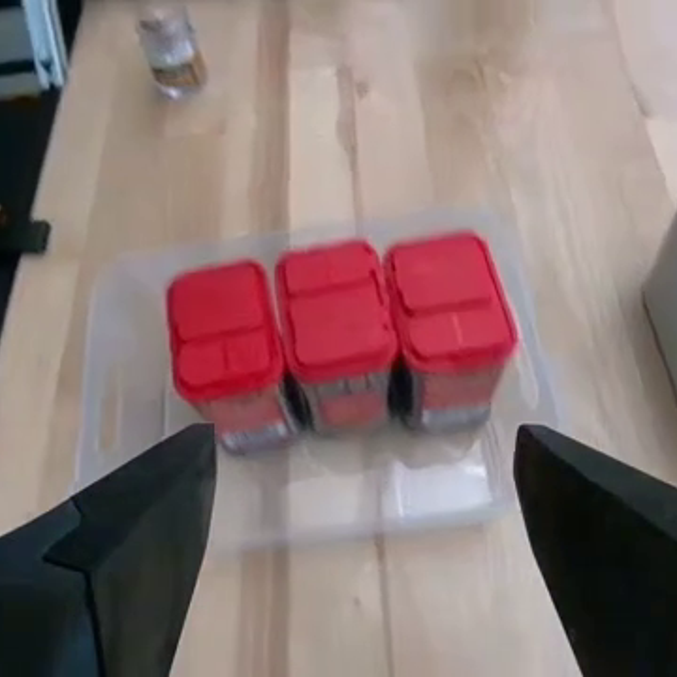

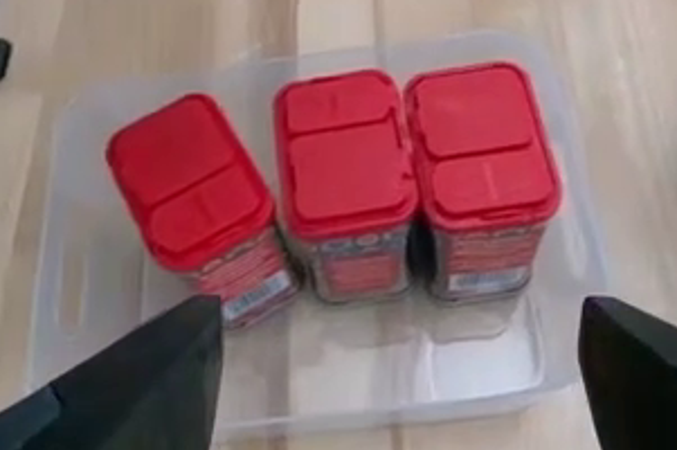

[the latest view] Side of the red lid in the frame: left.
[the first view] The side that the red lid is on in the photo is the left.
